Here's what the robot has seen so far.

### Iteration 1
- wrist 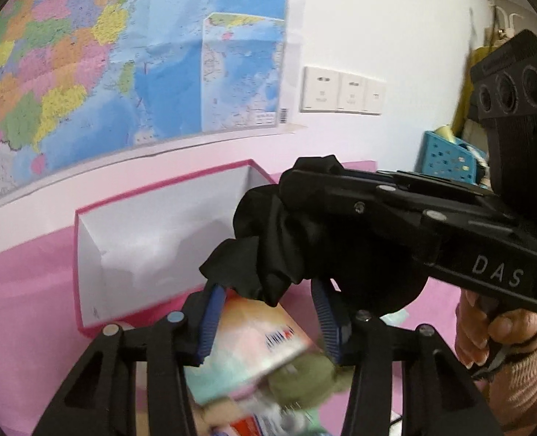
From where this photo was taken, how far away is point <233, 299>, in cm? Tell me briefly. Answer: Roughly 22.4 centimetres.
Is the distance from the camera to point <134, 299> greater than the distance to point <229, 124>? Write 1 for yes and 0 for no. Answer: 0
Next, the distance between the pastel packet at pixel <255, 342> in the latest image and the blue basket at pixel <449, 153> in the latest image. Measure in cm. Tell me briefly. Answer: Roughly 82.0 centimetres.
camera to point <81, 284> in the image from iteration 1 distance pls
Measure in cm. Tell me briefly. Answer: Looks like 17.2 centimetres.

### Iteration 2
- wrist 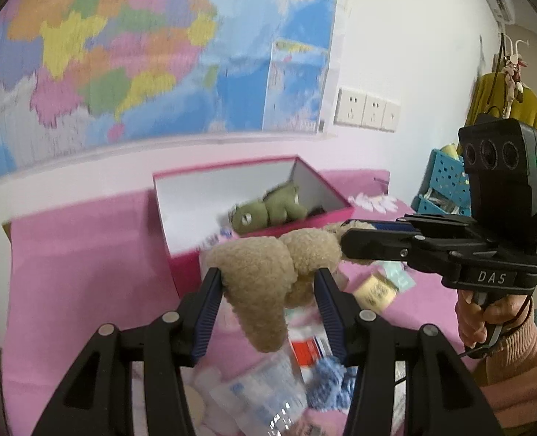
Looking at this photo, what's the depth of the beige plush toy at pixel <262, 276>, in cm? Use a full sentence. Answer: The camera is 10.8 centimetres from the beige plush toy at pixel <262, 276>.
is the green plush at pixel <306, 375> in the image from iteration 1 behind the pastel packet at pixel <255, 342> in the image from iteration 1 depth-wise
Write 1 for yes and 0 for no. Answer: 0
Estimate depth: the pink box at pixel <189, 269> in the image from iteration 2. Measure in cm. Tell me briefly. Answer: Close to 24.4 centimetres.

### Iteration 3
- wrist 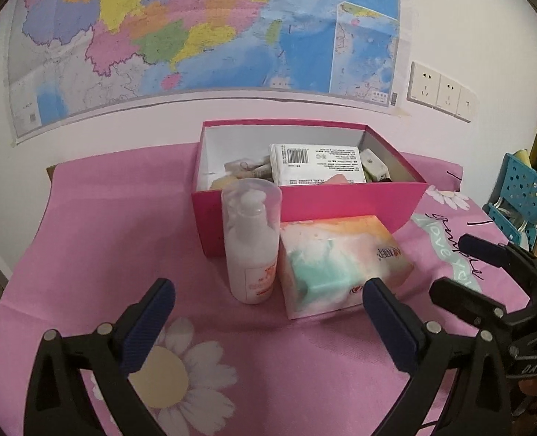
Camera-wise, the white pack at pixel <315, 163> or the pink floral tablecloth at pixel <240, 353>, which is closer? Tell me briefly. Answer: It looks like the pink floral tablecloth is nearer.
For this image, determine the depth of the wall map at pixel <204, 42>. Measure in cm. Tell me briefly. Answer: Maybe 26.9 centimetres.
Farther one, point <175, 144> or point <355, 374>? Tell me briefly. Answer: It's point <175, 144>.
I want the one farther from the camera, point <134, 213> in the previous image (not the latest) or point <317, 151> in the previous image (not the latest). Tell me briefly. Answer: Point <317, 151> in the previous image (not the latest), by depth.
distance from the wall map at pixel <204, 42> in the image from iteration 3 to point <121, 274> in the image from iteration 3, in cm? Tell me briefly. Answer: Straight line: 35.7 centimetres.
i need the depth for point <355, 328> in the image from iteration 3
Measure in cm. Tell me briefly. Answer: About 19.2 centimetres.
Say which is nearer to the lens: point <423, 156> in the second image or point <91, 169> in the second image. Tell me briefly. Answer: Should be point <91, 169> in the second image.
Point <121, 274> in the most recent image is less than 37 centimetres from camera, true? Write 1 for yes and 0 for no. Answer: 1
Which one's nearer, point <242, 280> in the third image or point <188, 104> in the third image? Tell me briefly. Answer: Should be point <242, 280> in the third image.
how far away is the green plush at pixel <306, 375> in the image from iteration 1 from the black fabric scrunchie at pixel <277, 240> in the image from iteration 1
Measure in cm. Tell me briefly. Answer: About 13.5 centimetres apart.
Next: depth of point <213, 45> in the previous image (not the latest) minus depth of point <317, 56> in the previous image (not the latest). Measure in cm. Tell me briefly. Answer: Close to -7.6 centimetres.
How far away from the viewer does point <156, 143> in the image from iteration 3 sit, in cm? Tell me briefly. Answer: About 37.0 centimetres from the camera.
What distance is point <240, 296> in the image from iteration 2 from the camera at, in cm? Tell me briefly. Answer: 10.7 centimetres.
